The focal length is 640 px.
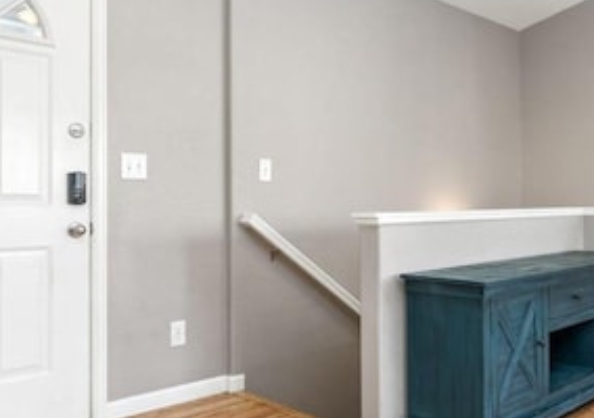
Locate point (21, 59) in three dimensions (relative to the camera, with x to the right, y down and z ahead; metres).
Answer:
(-1.09, -0.60, 2.77)

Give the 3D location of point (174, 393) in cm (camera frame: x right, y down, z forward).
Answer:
(-57, 89, 314)

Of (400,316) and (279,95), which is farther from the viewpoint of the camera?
(279,95)

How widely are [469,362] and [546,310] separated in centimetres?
51

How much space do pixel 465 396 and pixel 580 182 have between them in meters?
2.92

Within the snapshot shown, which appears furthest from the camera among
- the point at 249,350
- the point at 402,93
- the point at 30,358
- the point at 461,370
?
the point at 402,93

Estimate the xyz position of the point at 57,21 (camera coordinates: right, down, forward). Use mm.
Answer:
(-983, -784, 2850)

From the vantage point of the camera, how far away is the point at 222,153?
3.32 meters

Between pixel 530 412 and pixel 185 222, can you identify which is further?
pixel 185 222

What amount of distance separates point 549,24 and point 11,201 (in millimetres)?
4037

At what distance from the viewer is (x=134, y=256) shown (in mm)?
3036

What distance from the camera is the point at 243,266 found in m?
3.35

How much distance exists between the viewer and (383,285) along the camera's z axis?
253cm

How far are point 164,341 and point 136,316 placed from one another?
186mm

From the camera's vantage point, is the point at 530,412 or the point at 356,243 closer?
the point at 530,412

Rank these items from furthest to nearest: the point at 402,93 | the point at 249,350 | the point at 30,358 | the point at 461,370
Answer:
the point at 402,93
the point at 249,350
the point at 30,358
the point at 461,370

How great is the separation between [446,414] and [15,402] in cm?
175

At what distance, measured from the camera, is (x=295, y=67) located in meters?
3.58

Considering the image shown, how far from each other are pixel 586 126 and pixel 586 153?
207 millimetres

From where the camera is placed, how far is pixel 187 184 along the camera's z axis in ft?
10.5

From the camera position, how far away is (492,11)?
15.3 ft

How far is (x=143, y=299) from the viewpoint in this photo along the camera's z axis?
10.0 feet

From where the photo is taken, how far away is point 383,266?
253 centimetres
